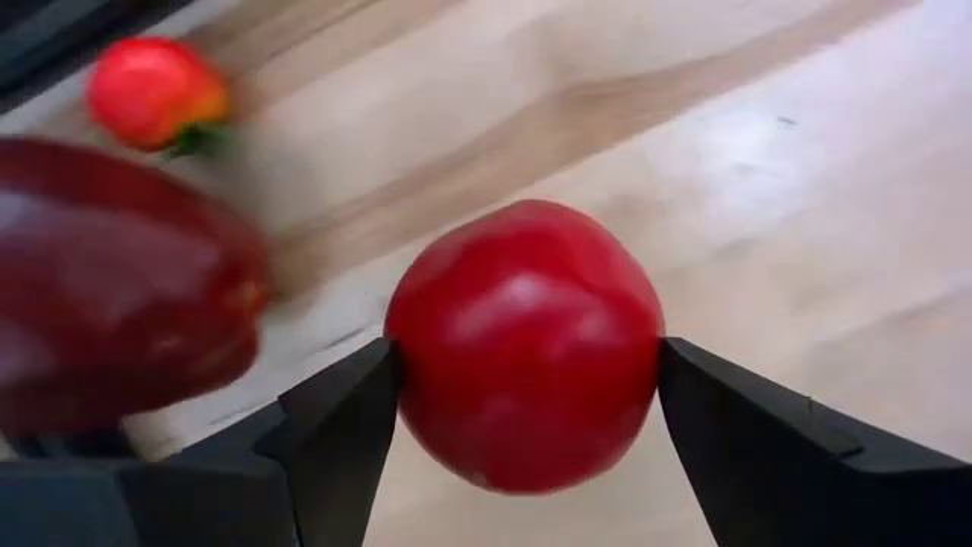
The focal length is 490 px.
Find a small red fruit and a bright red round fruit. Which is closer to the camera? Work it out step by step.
Small red fruit: at (152, 91), depth ≈ 13.1 cm
Bright red round fruit: at (523, 348), depth ≈ 9.4 cm
Comparison: 9.4 < 13.1
Closer: bright red round fruit
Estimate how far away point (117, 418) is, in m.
0.130
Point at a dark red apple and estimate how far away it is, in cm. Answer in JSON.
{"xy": [113, 328], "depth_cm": 11.1}
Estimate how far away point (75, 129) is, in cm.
16.0
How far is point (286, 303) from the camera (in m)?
0.169
